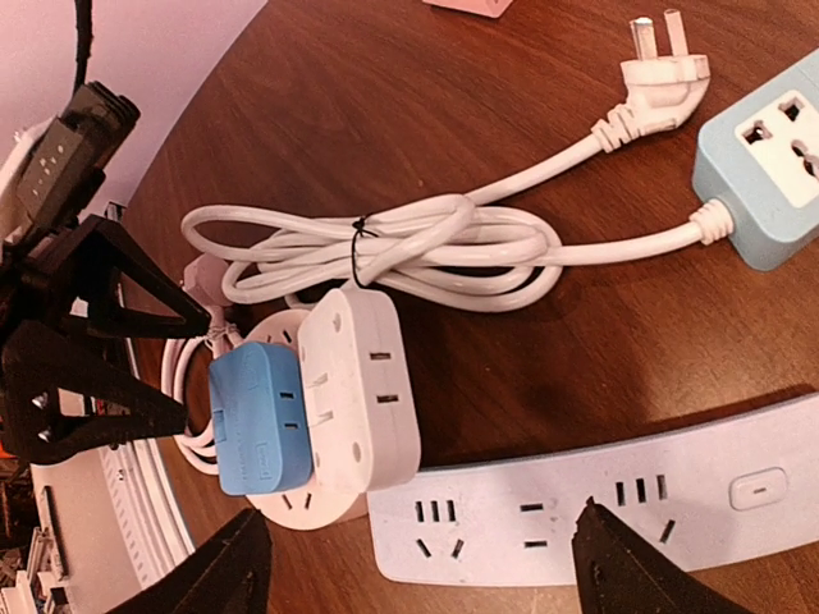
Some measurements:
Q: After a quarter turn clockwise of the image, which of the light-blue strip near (765, 192) or the white plug near (360, 390) lies closer to the left edge?
A: The white plug.
Q: If this image were spun half a turn, would the gripper appear left of the light-blue strip near (765, 192)?
A: No.
Q: Someone meant to say 'the right one' of the white plug near (360, 390) and the light-blue strip near (765, 192), as the camera sees them, but said 'the left one' by mistake. Which did they intend, the light-blue strip near (765, 192) or the white plug near (360, 390)?
A: The light-blue strip.
